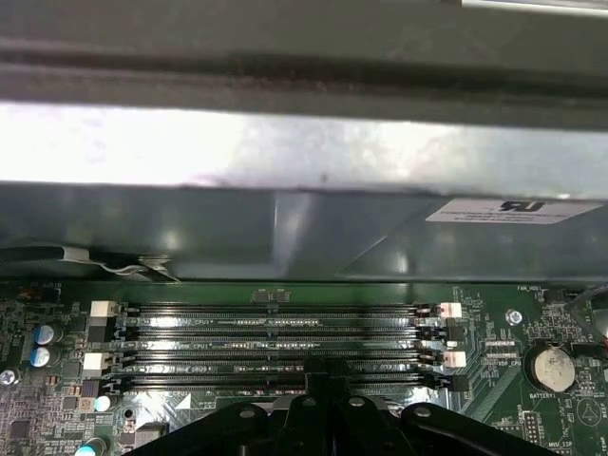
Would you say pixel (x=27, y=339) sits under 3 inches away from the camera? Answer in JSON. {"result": false}
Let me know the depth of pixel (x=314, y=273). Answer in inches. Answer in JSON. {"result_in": 6.3}
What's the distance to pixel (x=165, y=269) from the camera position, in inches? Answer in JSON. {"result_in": 6.7}
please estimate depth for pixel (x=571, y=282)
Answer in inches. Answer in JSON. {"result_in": 7.4}
